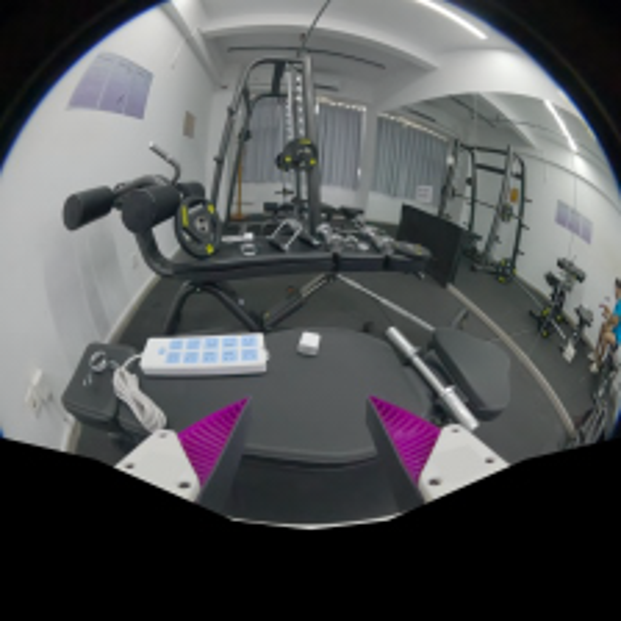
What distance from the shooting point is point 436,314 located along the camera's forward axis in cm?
187.2

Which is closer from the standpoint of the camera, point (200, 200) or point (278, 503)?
point (278, 503)

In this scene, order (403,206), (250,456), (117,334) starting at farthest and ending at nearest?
(403,206) > (117,334) > (250,456)

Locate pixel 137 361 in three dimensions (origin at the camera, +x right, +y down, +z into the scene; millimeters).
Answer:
(-423, 127, 469)

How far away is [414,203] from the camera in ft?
15.288

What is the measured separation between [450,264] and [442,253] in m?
0.177

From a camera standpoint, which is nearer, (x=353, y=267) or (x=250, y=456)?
(x=250, y=456)

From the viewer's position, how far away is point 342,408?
44.2cm

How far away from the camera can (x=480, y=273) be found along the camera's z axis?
304.5cm

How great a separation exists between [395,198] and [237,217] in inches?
127.64

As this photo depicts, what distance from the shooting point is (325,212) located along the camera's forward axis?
9.310 ft

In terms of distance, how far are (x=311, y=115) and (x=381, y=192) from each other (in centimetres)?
321.5

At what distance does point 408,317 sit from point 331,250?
685 mm

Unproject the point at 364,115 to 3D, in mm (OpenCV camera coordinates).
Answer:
(1028, -3713, 3400)

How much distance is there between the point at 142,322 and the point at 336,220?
8.239 ft

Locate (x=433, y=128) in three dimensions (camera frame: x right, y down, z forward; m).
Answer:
(2.625, -3.851, 3.511)

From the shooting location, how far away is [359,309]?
181.6cm

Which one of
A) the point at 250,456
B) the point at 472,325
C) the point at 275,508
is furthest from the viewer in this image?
the point at 472,325

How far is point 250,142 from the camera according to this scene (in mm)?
3478

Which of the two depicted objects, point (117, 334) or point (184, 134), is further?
point (184, 134)

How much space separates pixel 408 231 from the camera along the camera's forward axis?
2.914 metres

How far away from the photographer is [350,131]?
363.5 cm

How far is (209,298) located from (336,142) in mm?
3847
